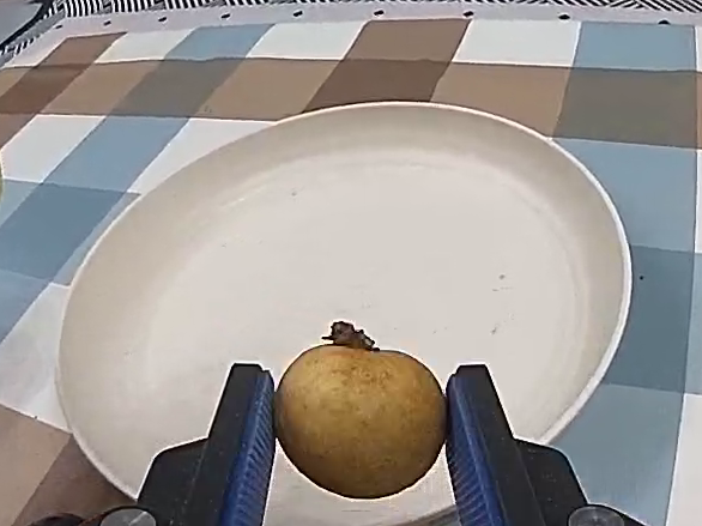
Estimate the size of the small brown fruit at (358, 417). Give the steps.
Real size ≈ 2.8 cm
Endpoints: (283, 374), (435, 462)
Size in pixels = √((435 - 283)² + (462 - 374)²) = 176 px
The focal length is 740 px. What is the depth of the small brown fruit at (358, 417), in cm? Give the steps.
Distance = focal length · real size / size in pixels = 740 · 2.8 / 176 = 11.8 cm
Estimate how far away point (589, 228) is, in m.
0.24
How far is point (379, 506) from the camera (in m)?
0.19
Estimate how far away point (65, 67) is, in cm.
49.8
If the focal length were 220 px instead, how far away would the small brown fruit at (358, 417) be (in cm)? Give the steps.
Distance = focal length · real size / size in pixels = 220 · 2.8 / 176 = 3.5 cm
